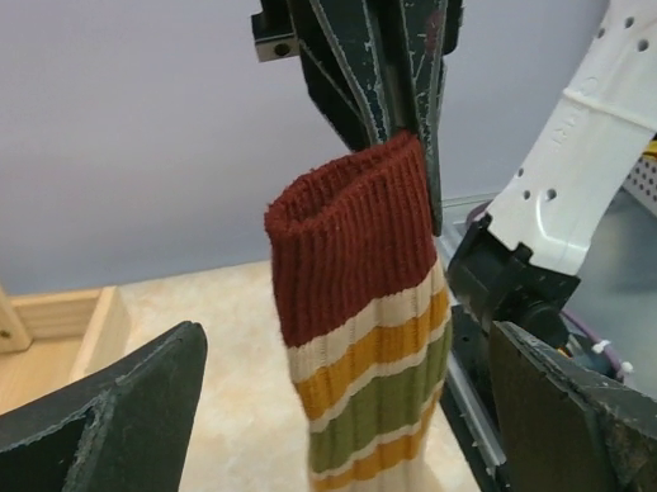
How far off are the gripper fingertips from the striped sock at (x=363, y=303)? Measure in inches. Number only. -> 0.5
